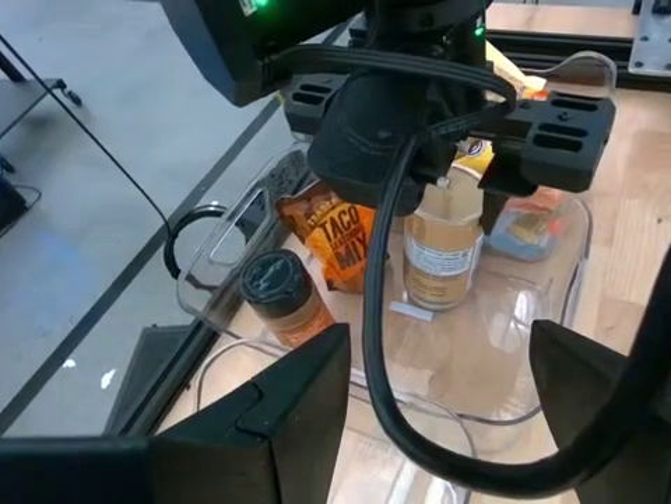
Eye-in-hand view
Sweeping your eyes left to right across the picture, which one do you see second, the smaller dark-capped jar @ [277, 291] or the spice jar @ [445, 252]? Return JSON.
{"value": "the spice jar"}
If the smaller dark-capped jar @ [277, 291] slid straight toward the gripper, which way would it move across this image, left or right? Return JSON.
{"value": "right"}
If this image were spun half a turn, would the gripper appear left of the taco seasoning packet @ [336, 240]? Return JSON.
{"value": "yes"}
Say someone nudges the spice jar @ [445, 252] straight toward the middle of the picture. Would it slide left or right? Return JSON.
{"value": "left"}
